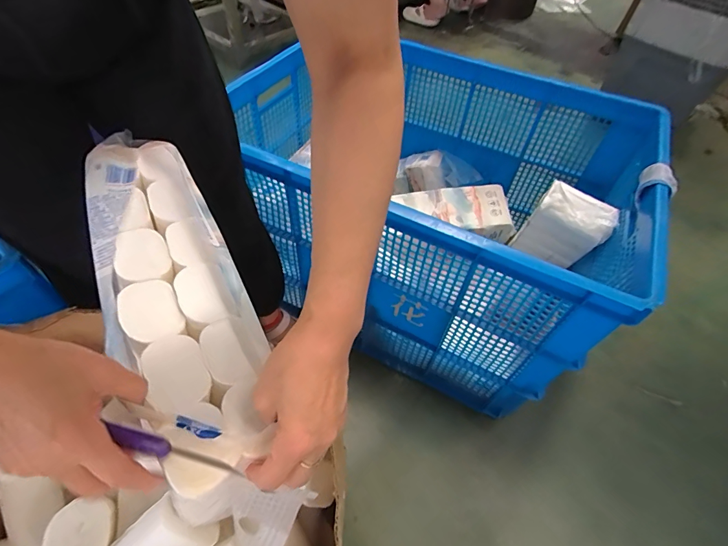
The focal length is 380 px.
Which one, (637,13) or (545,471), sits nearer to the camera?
(545,471)

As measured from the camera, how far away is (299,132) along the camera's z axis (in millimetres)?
949

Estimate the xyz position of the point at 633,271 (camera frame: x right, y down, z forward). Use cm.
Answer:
(39.2, -0.2, 55.4)

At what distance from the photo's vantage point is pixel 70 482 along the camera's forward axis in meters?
0.24

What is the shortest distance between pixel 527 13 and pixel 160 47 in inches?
74.74

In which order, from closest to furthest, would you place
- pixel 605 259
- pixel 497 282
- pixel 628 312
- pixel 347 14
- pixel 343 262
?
pixel 347 14 → pixel 343 262 → pixel 628 312 → pixel 497 282 → pixel 605 259

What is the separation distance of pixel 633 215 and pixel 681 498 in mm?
589

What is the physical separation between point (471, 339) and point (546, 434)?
13.08 inches

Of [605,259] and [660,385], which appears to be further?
[660,385]

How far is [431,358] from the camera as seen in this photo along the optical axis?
2.686 ft

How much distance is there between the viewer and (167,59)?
398 mm

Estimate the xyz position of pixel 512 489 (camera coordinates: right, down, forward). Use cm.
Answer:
(30.9, 45.1, 79.3)

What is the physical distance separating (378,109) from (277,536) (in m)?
0.36

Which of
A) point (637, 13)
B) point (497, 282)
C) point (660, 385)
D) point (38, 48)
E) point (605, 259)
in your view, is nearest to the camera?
point (38, 48)

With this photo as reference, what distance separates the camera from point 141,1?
0.35 metres

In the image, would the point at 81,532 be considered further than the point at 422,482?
No

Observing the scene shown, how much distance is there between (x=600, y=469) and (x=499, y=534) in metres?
0.26

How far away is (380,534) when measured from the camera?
0.74 meters

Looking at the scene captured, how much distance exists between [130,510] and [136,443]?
0.715ft

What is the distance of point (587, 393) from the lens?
875 mm

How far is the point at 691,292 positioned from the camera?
1.03 m

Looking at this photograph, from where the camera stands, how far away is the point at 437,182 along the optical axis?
3.411 ft

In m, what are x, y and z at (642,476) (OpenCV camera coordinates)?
(0.577, 0.421, 0.787)
